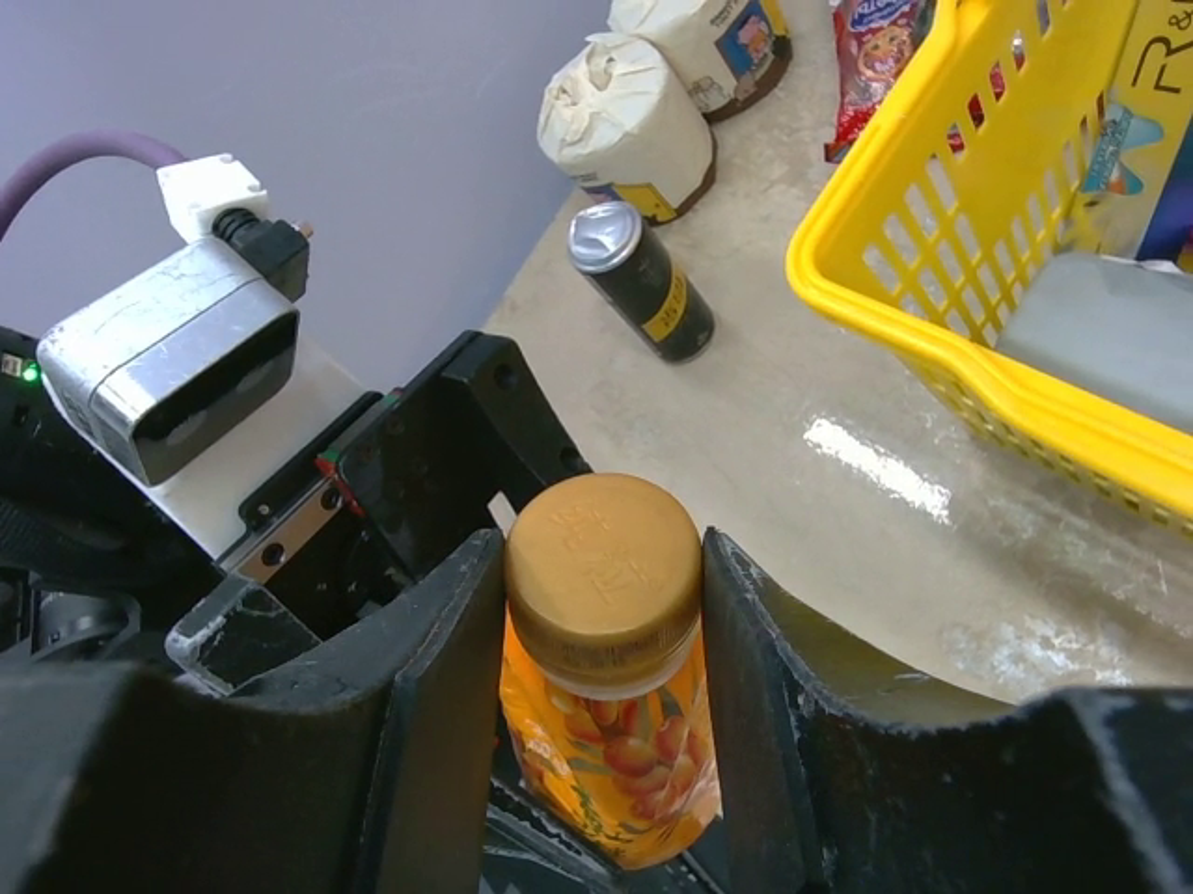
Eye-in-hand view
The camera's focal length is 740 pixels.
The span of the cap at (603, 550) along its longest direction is 4.2 centimetres.
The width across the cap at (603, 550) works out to 3.0 centimetres.
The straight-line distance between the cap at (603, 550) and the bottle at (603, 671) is 2.2 centimetres.
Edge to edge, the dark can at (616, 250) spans 5.1 centimetres.
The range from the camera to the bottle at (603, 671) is 13.3 centimetres.
